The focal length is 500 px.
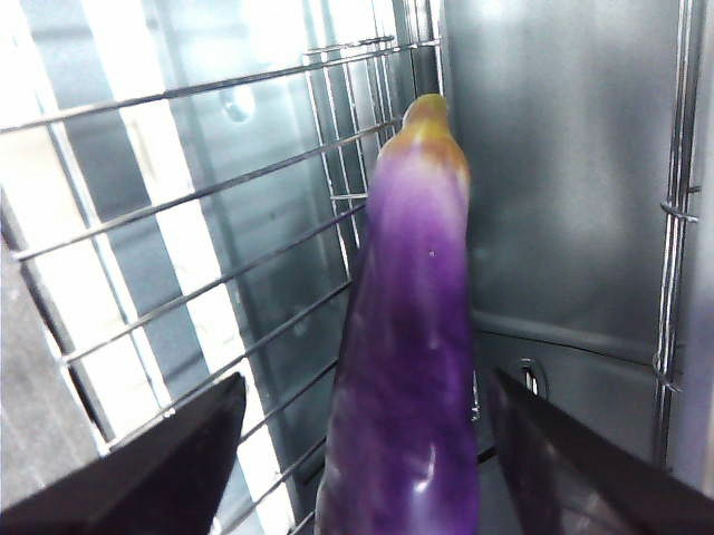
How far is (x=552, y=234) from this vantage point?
0.271 meters

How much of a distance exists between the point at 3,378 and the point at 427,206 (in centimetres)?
14.7

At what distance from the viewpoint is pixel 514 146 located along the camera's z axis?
26.3 cm

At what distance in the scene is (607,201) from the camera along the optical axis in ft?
0.814

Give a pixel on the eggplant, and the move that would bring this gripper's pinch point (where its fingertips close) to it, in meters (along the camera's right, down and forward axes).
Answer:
[406, 333], offset (0.010, -0.012, 0.009)

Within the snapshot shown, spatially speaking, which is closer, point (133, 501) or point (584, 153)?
point (133, 501)

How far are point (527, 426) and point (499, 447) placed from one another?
0.019 meters

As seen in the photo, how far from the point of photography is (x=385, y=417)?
0.132 metres

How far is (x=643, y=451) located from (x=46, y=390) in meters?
0.287

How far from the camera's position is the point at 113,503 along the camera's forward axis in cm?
7.0

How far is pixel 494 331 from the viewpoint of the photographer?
1.031 feet

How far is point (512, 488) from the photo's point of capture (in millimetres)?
107

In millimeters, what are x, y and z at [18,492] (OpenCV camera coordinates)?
(-117, 77, 169)

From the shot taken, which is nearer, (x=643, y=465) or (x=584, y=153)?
(x=643, y=465)

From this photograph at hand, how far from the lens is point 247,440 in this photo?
0.702 feet

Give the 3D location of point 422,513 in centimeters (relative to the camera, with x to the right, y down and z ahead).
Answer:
(1.4, 6.3, 12.8)

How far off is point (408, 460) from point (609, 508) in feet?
0.213

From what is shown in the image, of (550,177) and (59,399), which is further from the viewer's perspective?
(550,177)
